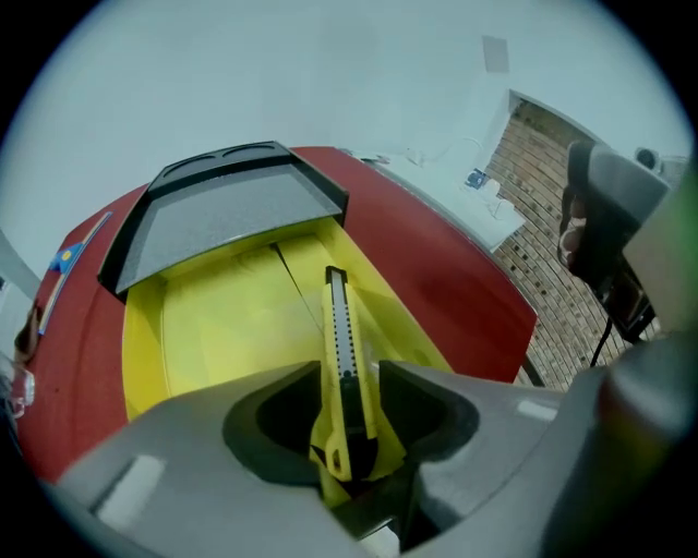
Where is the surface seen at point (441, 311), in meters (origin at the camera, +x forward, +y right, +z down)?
(0.175, 0.106, 0.037)

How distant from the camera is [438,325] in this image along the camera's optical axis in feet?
0.54

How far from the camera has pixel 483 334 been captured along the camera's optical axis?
0.543 feet

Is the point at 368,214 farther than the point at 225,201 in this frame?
Yes

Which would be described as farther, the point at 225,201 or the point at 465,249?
the point at 465,249

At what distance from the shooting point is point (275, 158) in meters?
0.17

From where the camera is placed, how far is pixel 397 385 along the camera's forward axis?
0.08 metres

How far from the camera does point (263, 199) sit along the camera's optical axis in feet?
0.45

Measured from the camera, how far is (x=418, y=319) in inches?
6.43

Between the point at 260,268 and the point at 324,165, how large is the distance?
359 mm

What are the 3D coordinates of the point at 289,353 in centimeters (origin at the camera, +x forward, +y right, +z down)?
(12.0, -4.8, 6.0)

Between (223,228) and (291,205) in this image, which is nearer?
(223,228)

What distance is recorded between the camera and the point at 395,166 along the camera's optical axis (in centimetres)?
47.5

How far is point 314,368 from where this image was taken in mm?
85

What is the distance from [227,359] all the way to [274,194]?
15.2cm

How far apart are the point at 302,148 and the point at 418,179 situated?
0.38 m

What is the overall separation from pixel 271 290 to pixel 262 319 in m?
0.03

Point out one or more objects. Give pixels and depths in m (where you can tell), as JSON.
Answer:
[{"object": "open yellow box", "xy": [217, 326], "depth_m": 0.111}, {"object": "yellow utility knife", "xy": [340, 326]}]
